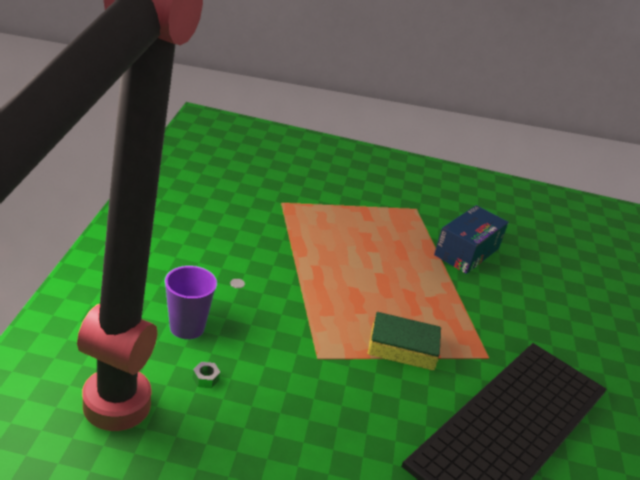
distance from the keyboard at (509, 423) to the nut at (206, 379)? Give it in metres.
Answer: approx 0.425m
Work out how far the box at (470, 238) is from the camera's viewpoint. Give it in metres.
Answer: Its depth is about 1.339m.
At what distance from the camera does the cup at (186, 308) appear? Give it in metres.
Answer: Maybe 1.063m.
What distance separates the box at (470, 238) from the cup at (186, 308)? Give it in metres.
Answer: Estimated: 0.541m.
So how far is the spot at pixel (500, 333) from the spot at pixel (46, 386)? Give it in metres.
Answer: Estimated: 0.701m.
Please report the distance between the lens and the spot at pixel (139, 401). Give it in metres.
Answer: That's 0.953m.
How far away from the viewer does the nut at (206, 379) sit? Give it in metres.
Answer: Around 1.027m.
